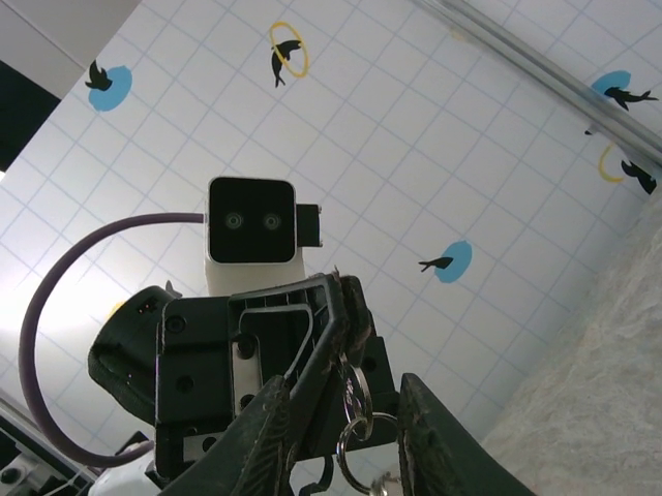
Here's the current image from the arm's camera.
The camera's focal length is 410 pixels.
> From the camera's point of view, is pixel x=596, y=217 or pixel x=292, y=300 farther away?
pixel x=596, y=217
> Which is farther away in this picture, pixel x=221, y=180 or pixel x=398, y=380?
pixel x=398, y=380
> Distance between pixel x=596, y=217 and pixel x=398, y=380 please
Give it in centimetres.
46.3
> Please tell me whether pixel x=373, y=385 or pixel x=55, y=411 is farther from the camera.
pixel x=55, y=411
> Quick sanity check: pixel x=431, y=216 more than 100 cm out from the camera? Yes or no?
no
